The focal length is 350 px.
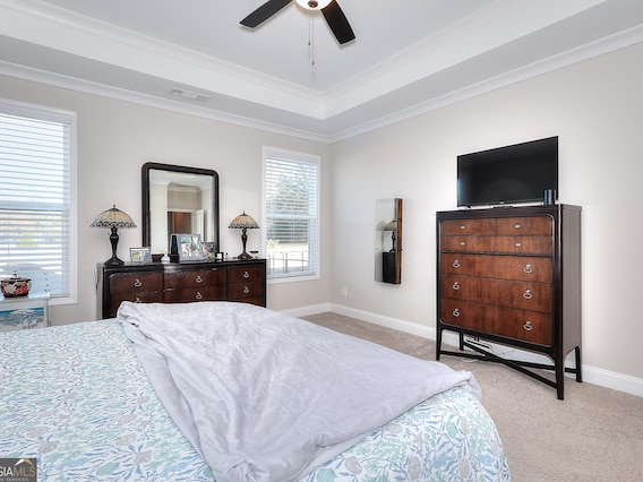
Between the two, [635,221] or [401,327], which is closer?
[635,221]

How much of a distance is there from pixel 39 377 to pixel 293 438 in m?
1.06

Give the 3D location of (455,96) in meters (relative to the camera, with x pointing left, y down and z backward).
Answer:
(-1.43, -1.53, -3.73)

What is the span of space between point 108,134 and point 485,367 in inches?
170

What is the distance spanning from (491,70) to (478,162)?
2.71 feet

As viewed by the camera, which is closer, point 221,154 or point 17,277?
point 17,277

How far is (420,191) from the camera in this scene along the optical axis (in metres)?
4.14

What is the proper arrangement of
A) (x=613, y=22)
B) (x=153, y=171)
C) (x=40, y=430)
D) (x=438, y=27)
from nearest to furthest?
(x=40, y=430) → (x=613, y=22) → (x=438, y=27) → (x=153, y=171)

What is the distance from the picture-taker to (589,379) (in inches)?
112

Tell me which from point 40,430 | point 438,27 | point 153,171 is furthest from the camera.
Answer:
point 153,171

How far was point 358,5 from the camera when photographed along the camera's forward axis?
2.78m

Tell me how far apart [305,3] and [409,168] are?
2.42m

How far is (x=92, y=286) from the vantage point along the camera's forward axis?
3583mm

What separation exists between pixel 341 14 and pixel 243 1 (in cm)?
97

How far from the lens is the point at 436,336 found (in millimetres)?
3580

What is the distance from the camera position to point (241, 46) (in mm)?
3394

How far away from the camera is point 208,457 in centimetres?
81

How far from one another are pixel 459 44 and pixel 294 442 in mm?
3381

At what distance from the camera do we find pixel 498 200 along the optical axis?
327 cm

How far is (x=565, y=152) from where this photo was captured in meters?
2.98

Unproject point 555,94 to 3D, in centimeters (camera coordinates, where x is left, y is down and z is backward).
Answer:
(-203, -128, -304)

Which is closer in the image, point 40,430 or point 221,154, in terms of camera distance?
point 40,430

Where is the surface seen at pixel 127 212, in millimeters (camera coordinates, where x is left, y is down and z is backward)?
(2051, -306, -3775)
